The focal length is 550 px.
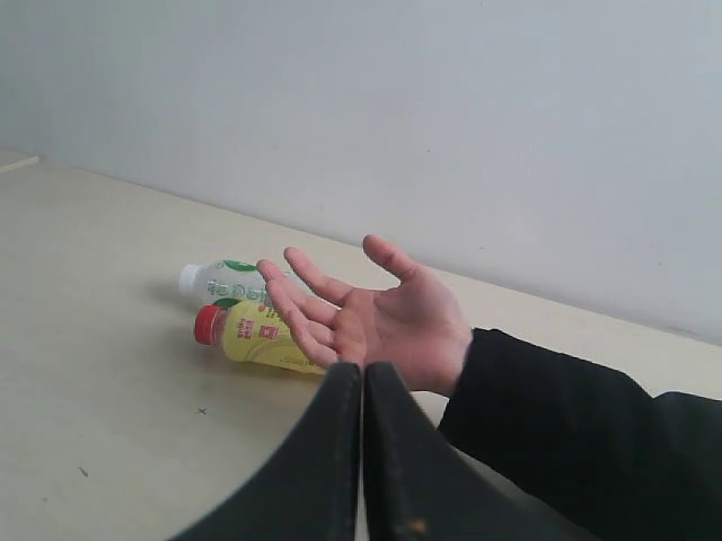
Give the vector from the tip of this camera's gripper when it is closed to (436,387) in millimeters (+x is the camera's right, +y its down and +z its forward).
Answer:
(49, 58, 247)

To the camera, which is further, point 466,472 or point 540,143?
point 540,143

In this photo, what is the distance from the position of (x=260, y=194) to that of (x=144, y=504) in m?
0.533

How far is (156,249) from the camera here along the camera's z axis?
78.4 cm

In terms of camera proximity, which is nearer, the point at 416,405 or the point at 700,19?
the point at 416,405

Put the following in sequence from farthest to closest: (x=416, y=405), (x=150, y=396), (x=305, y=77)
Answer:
(x=305, y=77)
(x=150, y=396)
(x=416, y=405)

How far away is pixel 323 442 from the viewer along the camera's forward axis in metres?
0.083

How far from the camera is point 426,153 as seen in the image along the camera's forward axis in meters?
0.737

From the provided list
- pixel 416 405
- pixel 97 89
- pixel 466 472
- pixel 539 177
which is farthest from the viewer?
pixel 97 89

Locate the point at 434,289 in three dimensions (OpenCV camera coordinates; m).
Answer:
(0.051, 0.028, 0.377)

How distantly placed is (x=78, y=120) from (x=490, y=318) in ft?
2.526

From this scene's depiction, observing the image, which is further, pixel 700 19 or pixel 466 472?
pixel 700 19

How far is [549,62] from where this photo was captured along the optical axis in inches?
24.81

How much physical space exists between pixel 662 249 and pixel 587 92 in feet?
0.691

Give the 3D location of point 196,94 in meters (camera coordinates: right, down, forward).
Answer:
(-0.245, -0.234, 0.845)

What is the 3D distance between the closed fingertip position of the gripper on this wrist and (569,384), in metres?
0.262

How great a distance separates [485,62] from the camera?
65.8 cm

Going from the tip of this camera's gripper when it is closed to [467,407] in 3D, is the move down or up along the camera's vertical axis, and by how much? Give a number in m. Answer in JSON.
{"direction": "down", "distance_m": 0.067}

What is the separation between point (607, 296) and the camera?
0.726 m

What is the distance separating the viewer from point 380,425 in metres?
0.089

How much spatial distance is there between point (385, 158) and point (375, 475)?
696mm

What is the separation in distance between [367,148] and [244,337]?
0.342 m

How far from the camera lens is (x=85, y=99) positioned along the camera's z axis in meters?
0.942

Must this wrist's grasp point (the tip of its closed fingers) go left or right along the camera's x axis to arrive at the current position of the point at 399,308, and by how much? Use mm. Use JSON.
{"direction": "right", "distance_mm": 27}

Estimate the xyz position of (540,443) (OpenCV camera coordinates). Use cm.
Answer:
(10.9, 11.7, 33.7)

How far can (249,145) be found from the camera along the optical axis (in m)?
0.848

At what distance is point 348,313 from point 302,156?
1.511 feet
